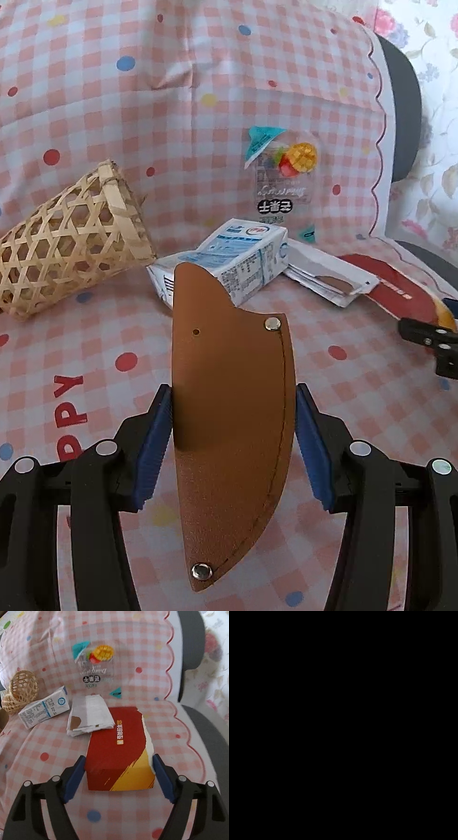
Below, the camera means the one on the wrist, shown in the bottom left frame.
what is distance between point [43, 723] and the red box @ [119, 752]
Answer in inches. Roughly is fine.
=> 6 inches or so.
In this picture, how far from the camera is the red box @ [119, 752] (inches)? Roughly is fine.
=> About 5 inches.
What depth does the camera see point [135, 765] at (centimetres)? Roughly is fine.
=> 10 centimetres, roughly.
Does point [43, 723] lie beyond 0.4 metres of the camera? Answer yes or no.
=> no
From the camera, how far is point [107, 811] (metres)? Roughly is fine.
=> It's roughly 0.09 metres from the lens.
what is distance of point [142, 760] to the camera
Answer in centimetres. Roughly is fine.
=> Roughly 10 centimetres from the viewpoint.
